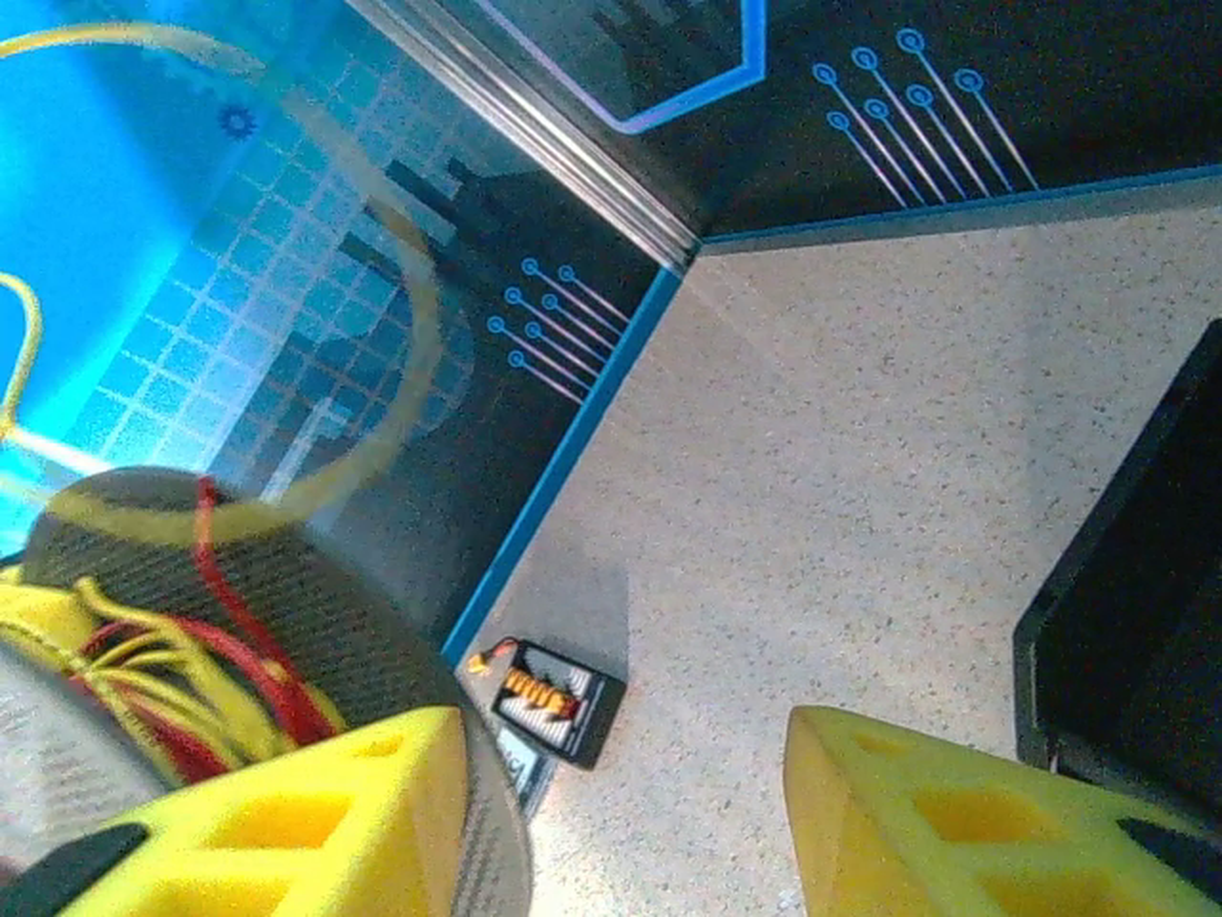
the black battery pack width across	6.7 cm
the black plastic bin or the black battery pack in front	The black plastic bin
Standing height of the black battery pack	2.0 cm
